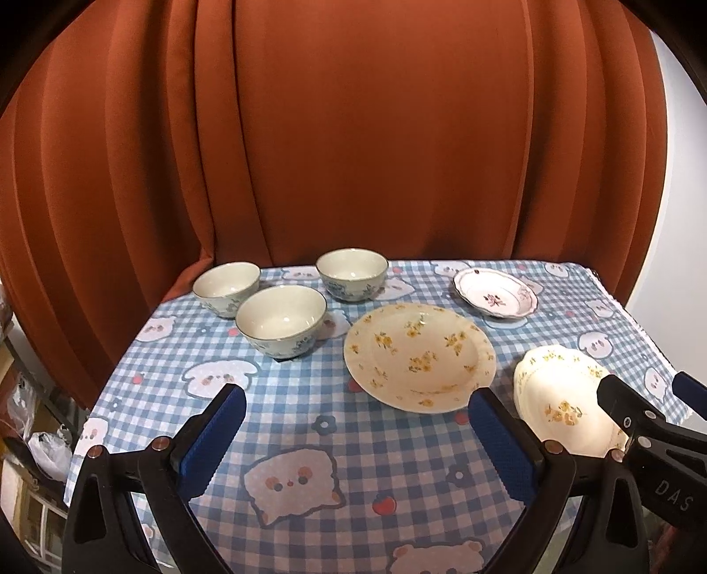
Of the point at (x=469, y=201) and the point at (x=460, y=522), the lower depth value goes to the point at (x=460, y=522).
The estimated depth of the point at (x=493, y=514) from the camera is 192 millimeters.
The point at (x=375, y=473) appears at a camera distance of 245 millimeters.
Seen from the camera, the point at (x=314, y=165) lies at a depth of 473 millimeters.
The point at (x=448, y=239) appears at a camera distance of 598 millimeters.
